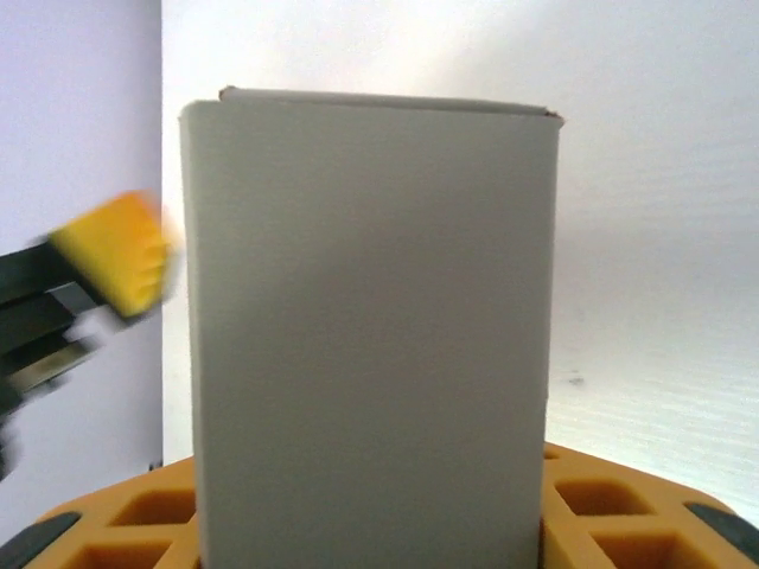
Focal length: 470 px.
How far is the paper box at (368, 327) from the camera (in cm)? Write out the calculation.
True size ~ 4.4 cm
Opposite edges: (190, 327), (548, 327)
Size in pixels = 548 - 190 = 358 px
Depth = focal length * true size / size in pixels = 470 * 4.4 / 358 = 5.8 cm
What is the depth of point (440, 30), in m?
0.25
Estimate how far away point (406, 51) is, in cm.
27.0
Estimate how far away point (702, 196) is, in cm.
15.8
